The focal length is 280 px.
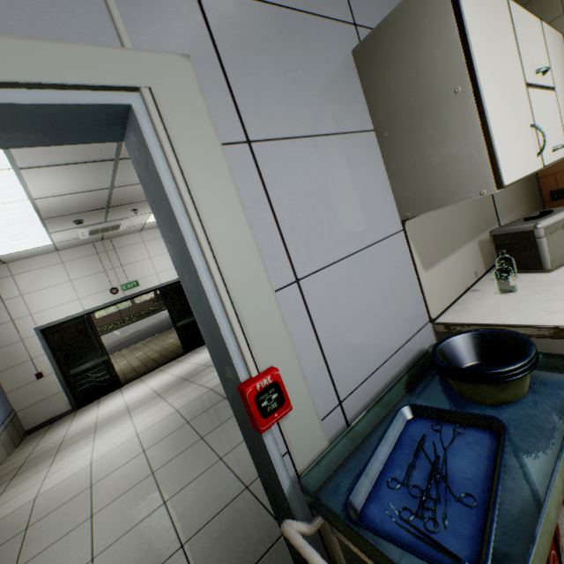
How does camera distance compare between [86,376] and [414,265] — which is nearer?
[414,265]

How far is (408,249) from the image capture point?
140 cm

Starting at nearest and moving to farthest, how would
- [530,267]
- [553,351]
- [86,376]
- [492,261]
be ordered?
1. [553,351]
2. [530,267]
3. [492,261]
4. [86,376]

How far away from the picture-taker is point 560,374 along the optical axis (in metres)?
1.00

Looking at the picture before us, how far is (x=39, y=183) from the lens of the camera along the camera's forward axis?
350 centimetres

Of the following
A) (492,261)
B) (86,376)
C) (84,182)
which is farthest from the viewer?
(86,376)

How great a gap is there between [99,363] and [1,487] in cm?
419

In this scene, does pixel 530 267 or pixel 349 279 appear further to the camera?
pixel 530 267

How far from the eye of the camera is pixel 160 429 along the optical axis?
3.37 m

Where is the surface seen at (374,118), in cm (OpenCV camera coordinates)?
(43, -76, 131)

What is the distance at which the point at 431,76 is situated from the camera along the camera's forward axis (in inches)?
42.8

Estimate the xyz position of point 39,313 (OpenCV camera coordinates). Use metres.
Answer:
(-5.88, 0.76, 6.83)

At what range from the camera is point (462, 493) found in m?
0.73

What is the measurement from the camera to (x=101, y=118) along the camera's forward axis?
755mm

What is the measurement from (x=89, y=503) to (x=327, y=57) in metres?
3.72

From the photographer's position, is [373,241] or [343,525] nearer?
[343,525]

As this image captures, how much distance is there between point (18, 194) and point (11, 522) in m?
3.58

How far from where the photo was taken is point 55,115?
69 cm

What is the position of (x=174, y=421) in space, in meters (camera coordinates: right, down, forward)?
(-1.30, 1.70, 3.44)

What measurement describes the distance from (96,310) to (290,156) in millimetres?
8450

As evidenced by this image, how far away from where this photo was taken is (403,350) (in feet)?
4.27

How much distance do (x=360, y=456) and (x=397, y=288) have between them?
0.73 metres

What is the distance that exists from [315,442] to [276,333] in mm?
403
